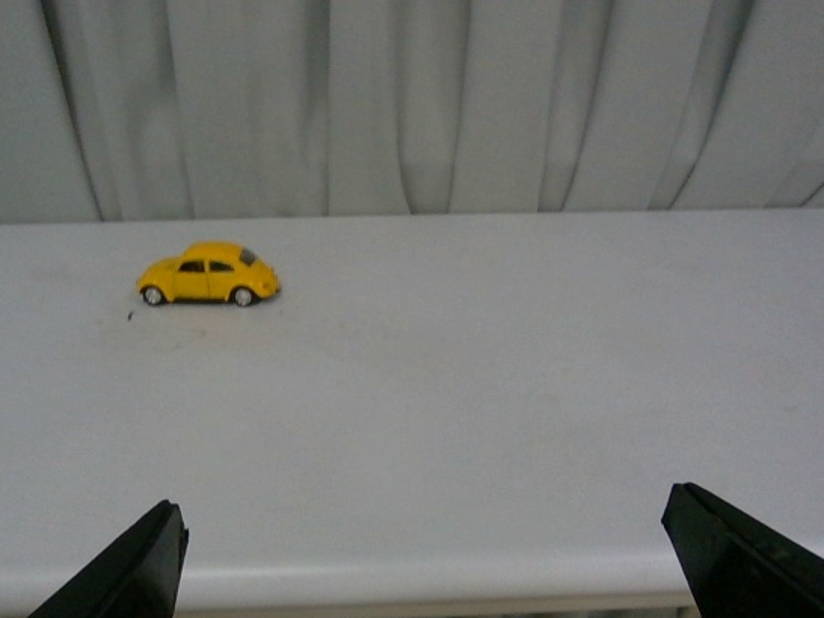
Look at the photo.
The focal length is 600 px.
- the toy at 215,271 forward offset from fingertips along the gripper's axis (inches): 16.0
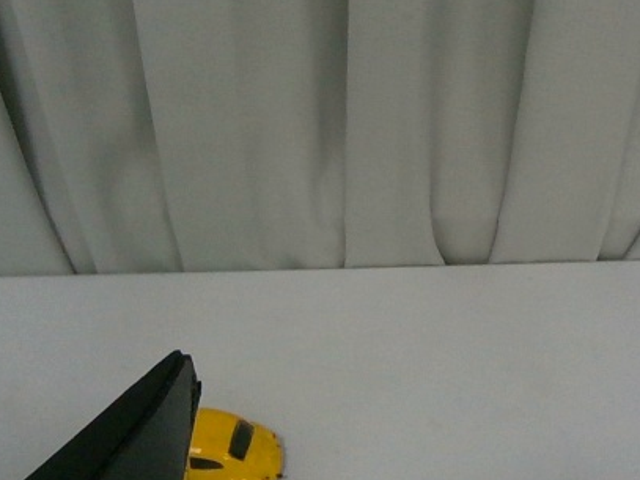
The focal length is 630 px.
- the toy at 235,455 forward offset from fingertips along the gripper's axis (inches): 5.9
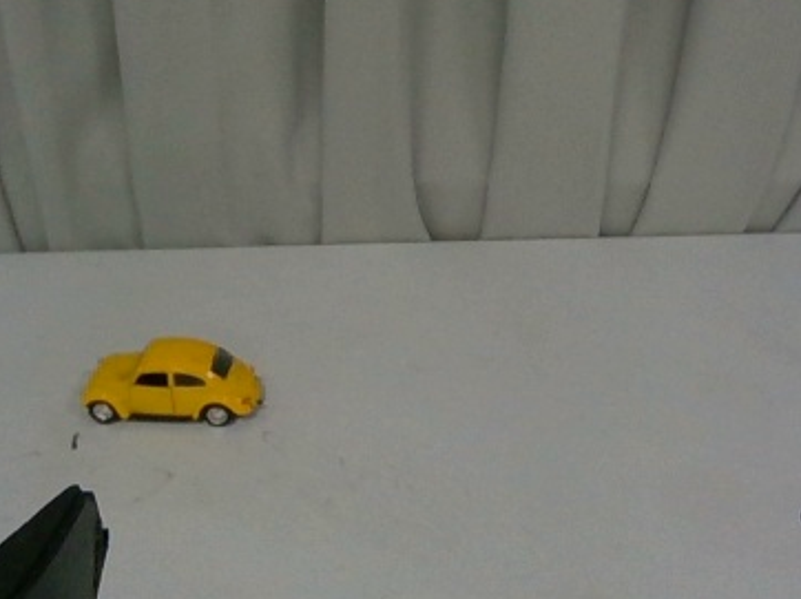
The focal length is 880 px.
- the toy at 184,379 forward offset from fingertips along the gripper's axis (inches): 12.4
